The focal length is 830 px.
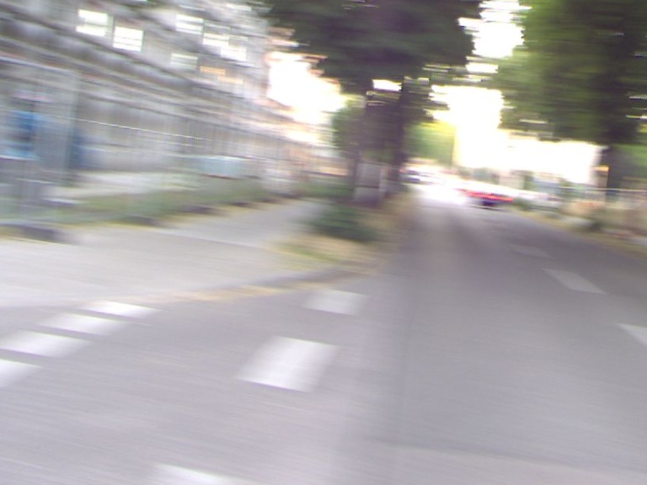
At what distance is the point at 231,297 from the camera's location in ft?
29.4

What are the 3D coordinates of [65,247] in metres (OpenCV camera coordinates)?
(-3.06, 0.05, 10.30)

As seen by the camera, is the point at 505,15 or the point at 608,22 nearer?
the point at 608,22

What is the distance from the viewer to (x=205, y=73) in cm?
5095

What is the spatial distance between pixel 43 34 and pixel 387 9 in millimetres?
17833

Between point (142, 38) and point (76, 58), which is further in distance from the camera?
point (142, 38)

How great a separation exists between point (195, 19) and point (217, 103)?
26.1 ft

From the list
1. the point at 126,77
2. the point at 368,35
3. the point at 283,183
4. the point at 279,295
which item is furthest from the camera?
the point at 126,77

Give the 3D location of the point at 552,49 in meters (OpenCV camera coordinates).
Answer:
(8.04, -6.51, 28.16)

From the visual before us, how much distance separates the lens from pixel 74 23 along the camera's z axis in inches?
1286

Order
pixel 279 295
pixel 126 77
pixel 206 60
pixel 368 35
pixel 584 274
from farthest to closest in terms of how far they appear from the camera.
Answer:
pixel 206 60 > pixel 126 77 > pixel 584 274 > pixel 368 35 > pixel 279 295

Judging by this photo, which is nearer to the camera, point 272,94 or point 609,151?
point 609,151

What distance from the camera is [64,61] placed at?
32325 millimetres

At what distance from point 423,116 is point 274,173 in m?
27.7

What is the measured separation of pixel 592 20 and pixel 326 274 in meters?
19.6

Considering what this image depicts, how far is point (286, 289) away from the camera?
9.69 metres

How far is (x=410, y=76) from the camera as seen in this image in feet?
52.6

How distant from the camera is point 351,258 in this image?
1405cm

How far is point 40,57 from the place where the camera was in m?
30.4

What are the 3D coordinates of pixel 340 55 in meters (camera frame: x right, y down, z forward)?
(0.34, -3.32, 15.20)

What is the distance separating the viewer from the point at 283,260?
1269 cm

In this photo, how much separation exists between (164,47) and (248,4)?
1167 inches

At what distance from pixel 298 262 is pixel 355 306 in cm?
293
